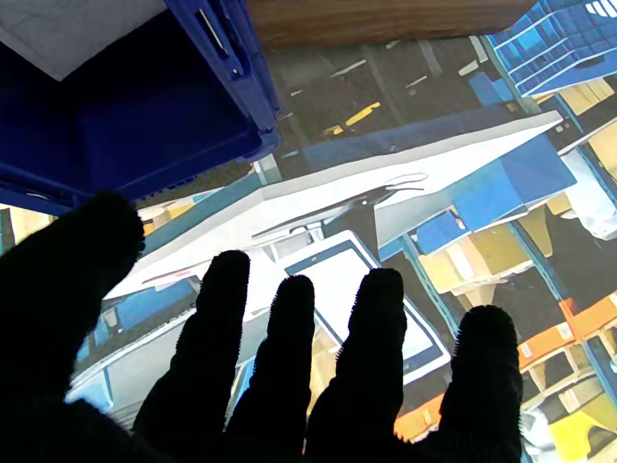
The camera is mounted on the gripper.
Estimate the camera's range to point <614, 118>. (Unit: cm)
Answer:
49.5 cm.
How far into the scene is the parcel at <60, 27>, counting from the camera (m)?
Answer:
The parcel at <60, 27> sits about 0.250 m away.
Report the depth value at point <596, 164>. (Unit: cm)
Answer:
The camera is 46.8 cm from point <596, 164>.
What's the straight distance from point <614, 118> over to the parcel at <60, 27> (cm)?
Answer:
~63.4 cm
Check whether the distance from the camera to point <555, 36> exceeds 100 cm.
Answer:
no
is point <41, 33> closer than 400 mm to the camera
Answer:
yes
